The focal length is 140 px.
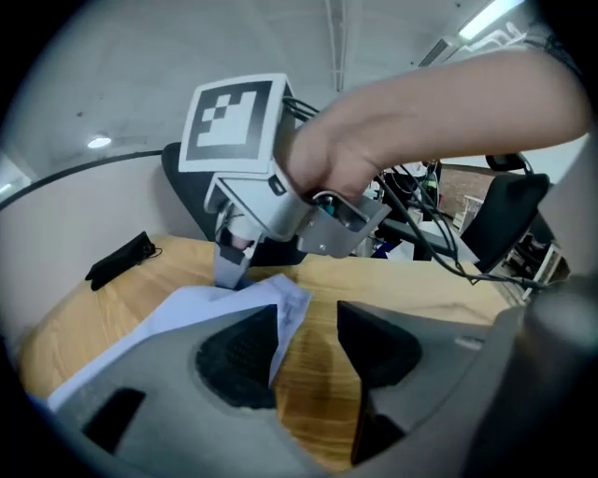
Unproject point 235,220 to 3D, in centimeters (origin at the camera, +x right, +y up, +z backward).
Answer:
(-5.5, 1.2, -10.6)

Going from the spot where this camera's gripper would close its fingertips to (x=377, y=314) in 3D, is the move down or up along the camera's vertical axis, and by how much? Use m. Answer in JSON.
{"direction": "up", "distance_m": 0.018}

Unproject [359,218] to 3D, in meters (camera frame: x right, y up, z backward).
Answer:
(0.048, 0.015, -0.118)

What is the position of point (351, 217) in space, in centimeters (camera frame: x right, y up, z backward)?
(4.1, 1.6, -11.9)

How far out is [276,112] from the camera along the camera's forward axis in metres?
0.071

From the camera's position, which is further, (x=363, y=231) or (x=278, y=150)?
(x=363, y=231)

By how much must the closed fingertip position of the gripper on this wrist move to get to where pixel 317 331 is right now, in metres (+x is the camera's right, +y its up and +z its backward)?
(0.003, -0.032, -0.002)

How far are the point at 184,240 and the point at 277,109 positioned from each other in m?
0.348

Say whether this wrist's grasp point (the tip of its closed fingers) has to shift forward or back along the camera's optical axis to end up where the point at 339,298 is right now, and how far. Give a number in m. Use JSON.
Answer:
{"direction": "forward", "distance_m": 0.034}

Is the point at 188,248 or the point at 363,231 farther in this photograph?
the point at 188,248

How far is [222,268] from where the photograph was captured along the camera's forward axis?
0.385ft

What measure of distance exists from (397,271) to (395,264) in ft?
0.049

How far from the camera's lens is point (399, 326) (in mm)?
42

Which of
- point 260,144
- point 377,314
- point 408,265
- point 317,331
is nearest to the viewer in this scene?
point 377,314

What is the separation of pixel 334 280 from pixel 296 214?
109mm

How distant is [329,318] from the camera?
0.123 m

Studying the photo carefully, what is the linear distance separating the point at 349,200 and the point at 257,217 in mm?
77

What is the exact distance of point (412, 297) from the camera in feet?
0.437

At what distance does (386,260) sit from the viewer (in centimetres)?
19.9

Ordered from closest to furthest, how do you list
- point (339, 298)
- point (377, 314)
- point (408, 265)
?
point (377, 314) → point (339, 298) → point (408, 265)

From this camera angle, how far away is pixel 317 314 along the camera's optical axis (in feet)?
0.420

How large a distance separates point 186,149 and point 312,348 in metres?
0.186

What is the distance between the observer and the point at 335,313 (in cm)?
12.8

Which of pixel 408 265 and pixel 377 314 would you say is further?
pixel 408 265

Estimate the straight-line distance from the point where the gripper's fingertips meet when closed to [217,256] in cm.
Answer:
9.3

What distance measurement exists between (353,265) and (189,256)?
0.284 m

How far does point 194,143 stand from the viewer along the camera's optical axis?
0.076 m
